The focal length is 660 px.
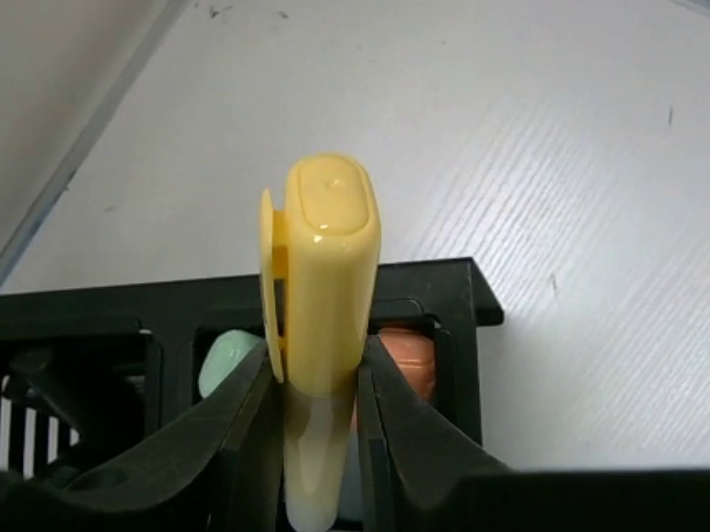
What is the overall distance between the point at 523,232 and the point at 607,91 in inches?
3.06

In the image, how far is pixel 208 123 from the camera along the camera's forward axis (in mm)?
369

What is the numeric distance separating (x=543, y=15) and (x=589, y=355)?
0.550 ft

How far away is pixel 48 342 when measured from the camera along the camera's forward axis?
219 millimetres

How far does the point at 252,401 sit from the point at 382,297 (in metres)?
0.088

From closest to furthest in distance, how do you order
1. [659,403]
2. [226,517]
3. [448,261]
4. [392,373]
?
[226,517] → [392,373] → [448,261] → [659,403]

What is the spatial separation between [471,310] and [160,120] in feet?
0.872

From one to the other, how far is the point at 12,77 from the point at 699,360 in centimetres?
37.4

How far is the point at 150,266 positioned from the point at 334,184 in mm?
283

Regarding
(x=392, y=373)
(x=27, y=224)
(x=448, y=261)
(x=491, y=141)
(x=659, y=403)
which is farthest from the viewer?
(x=27, y=224)

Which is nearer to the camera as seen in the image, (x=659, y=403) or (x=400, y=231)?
(x=659, y=403)

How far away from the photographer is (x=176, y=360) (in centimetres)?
20.2

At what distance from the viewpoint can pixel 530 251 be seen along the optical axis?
0.305 metres

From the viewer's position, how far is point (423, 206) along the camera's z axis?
0.324 metres

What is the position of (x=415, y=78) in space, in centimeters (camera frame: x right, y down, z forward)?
(3.1, -9.6, 33.8)

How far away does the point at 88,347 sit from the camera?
0.718 ft

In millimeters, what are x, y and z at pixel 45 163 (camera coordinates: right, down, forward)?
(-191, -63, 400)

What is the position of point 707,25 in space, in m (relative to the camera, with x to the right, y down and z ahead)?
(0.162, -0.110, 0.301)

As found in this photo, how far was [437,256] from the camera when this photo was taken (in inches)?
12.50

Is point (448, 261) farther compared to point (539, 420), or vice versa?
point (539, 420)

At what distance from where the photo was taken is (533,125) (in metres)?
0.316

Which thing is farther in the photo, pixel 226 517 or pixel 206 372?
pixel 206 372

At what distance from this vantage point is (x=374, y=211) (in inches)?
4.04
